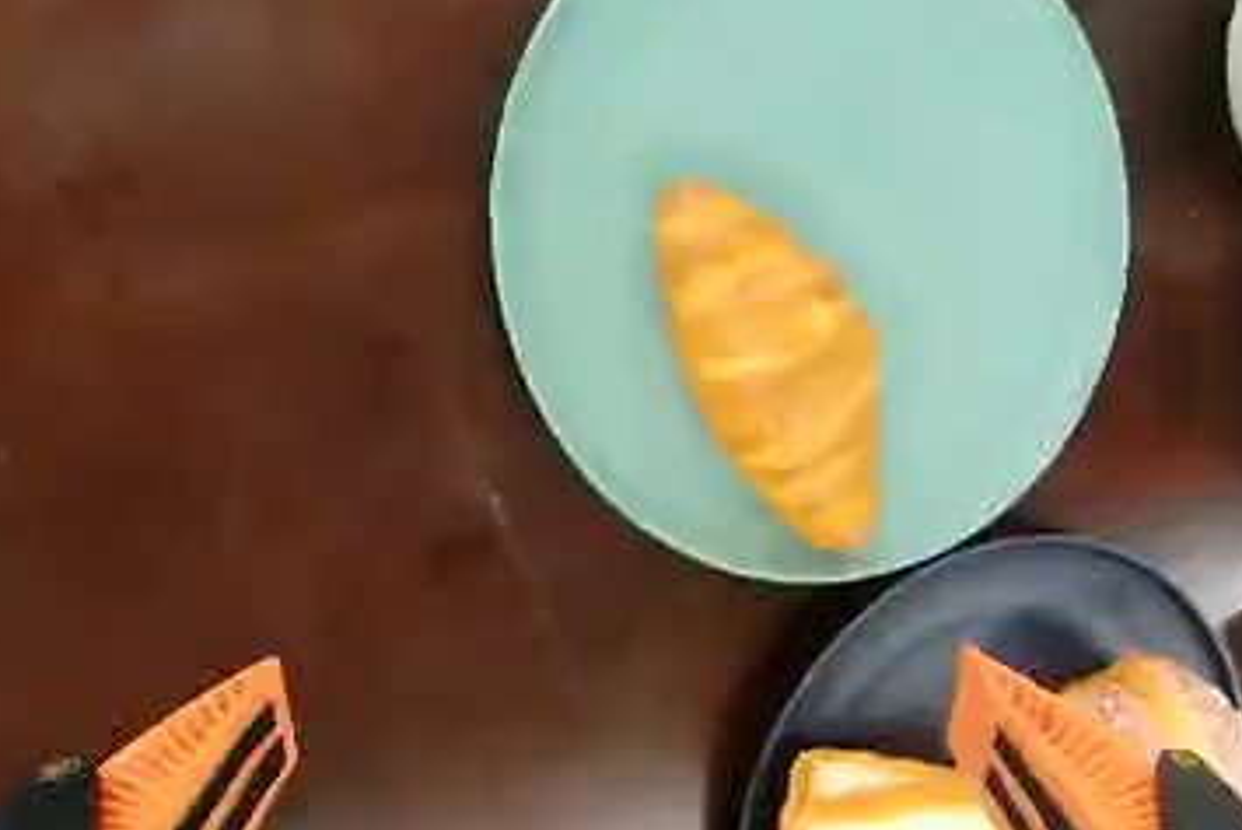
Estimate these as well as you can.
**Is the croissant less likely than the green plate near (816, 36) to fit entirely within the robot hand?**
no

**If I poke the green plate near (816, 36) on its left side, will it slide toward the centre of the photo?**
no

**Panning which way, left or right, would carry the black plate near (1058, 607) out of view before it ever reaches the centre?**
left

